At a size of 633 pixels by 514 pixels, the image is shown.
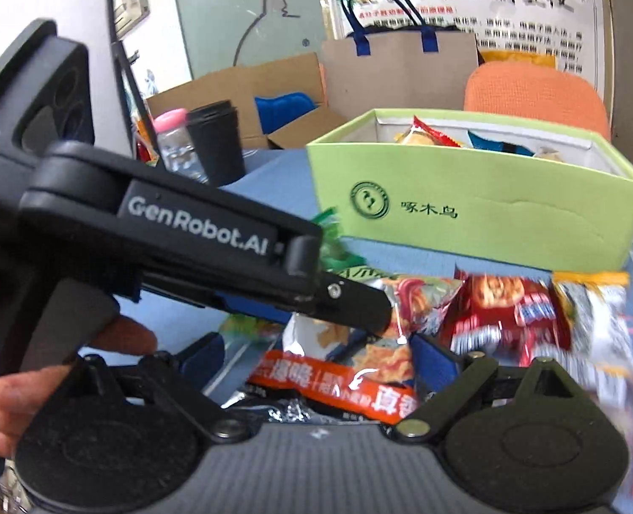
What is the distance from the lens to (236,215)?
69mm

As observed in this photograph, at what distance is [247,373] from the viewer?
0.19m

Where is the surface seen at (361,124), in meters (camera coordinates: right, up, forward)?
(0.050, 0.148, 0.329)

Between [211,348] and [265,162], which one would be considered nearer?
[211,348]

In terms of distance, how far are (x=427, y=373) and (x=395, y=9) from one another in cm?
107.9

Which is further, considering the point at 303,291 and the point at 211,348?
the point at 211,348

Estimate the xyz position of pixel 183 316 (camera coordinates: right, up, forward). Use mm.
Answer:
(-110, -49, 239)

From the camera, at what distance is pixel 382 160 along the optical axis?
22.9cm

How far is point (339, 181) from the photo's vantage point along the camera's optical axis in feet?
0.85

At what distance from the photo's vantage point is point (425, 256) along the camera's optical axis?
0.25 metres

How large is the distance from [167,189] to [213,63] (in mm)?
1585

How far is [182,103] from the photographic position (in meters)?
0.61

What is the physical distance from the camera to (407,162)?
0.721 ft

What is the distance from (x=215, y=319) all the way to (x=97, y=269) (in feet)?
0.49

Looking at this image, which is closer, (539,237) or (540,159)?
(540,159)

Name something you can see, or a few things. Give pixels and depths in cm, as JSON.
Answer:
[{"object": "orange chair", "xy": [537, 93], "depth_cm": 47.6}, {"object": "black cup", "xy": [217, 144], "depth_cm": 43.1}, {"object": "silver-yellow packet", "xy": [587, 330], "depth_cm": 12.7}, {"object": "paper bag", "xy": [401, 72], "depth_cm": 68.5}, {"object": "pink-capped bottle", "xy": [177, 144], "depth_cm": 48.4}]

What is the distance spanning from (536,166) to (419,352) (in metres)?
0.15

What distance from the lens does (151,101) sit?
2.101 ft
